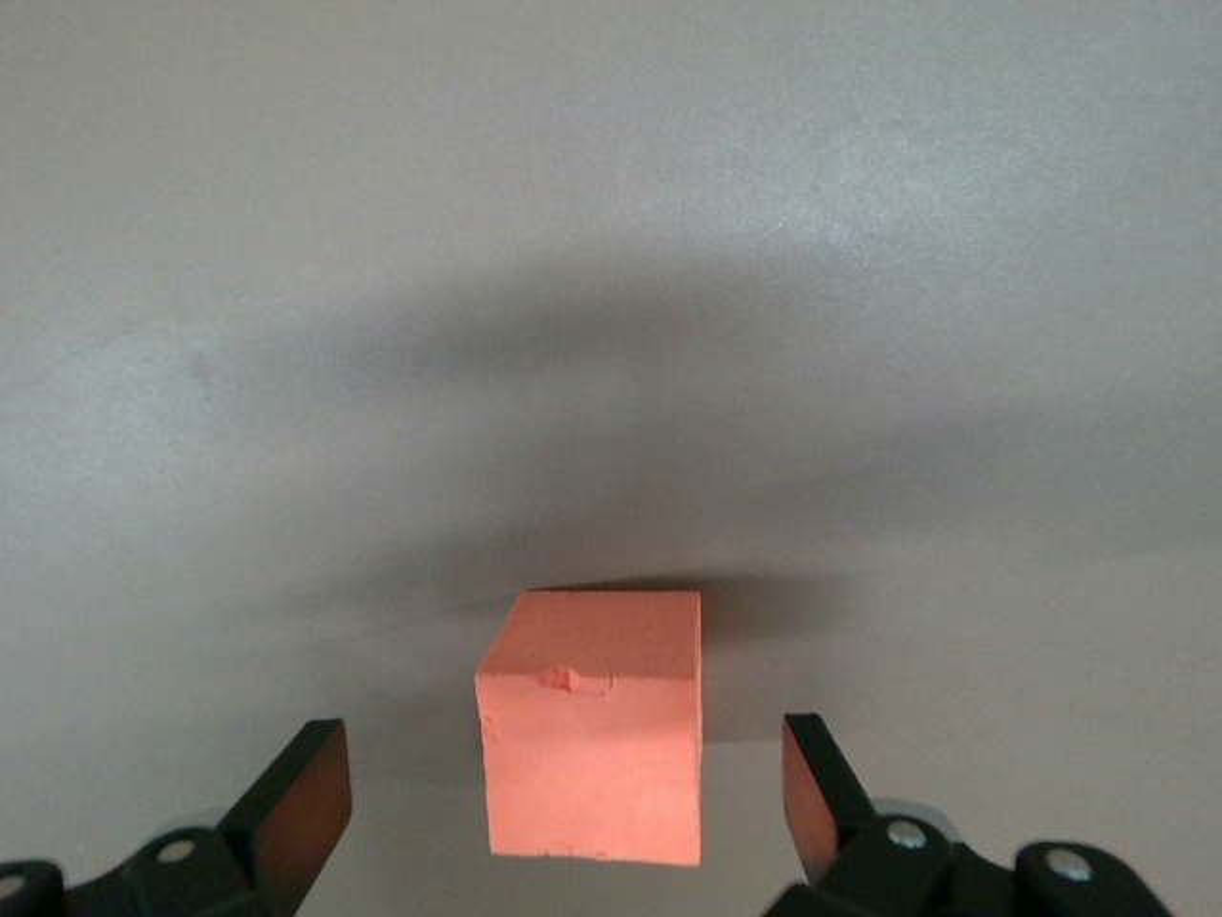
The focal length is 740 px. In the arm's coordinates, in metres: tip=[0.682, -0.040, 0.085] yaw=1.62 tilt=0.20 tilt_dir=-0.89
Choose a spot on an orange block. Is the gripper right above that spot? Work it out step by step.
Orange block: pixel (592, 746)
Where the gripper would land: (624, 573)
Error right in the image ~ -0.003 m
Error up in the image ~ -0.033 m
Image right, in the arm's axes = (cos(yaw), sin(yaw)) = (cos(1.62), sin(1.62)) = (-0.049, 0.999)
Image up, in the arm's axes = (-sin(yaw), cos(yaw)) = (-0.999, -0.049)
Move = error right * image right + error up * image up = -0.003 * (-0.049, 0.999) + (-0.033) * (-0.999, -0.049) = (0.033, -0.001) m
Target = tip + move = (0.682, -0.040) + (0.033, -0.001) = (0.715, -0.041) m
Length of the move = sqrt(0.033**2 + (-0.001)**2) = 0.033 m
Lined up (within 0.02 m)? 0.033 >= 0.02, so no
